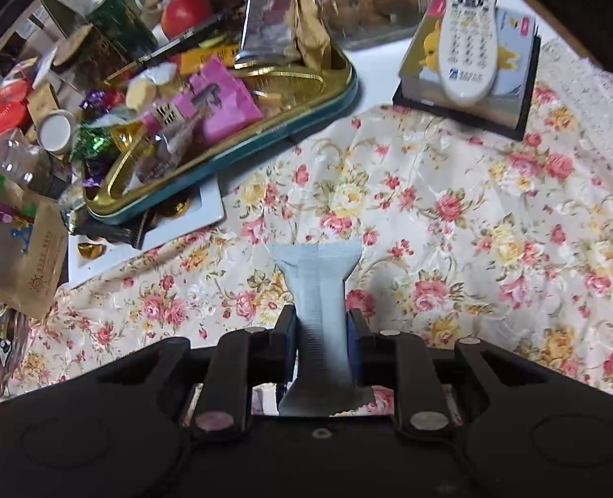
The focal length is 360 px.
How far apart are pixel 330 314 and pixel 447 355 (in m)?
0.049

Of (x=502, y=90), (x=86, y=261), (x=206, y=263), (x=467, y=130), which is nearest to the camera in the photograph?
(x=502, y=90)

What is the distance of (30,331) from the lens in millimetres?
390

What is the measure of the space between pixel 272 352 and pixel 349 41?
0.362 m

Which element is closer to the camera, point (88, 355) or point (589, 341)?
point (589, 341)

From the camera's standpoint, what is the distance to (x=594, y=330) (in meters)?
0.214

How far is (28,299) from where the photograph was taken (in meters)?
0.365

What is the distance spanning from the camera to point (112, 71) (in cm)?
40.1

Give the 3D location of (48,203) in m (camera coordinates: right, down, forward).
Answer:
(-0.339, -0.053, 0.391)

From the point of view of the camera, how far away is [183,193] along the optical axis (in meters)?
0.360

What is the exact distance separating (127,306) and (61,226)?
6.14 inches

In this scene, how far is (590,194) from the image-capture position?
23.5cm

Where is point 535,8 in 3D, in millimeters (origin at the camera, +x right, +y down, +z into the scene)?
(559, -586, 620)

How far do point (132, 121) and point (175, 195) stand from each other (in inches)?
3.53

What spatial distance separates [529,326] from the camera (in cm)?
23.4

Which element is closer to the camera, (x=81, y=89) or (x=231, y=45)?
(x=231, y=45)

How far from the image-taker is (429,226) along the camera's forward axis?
0.911ft

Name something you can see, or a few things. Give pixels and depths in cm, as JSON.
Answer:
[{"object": "remote control", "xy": [468, 38], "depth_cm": 24.6}, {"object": "teal-rimmed gold tin", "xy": [267, 136], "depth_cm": 31.4}, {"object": "pale blue-grey packet", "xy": [320, 293], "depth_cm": 13.3}]
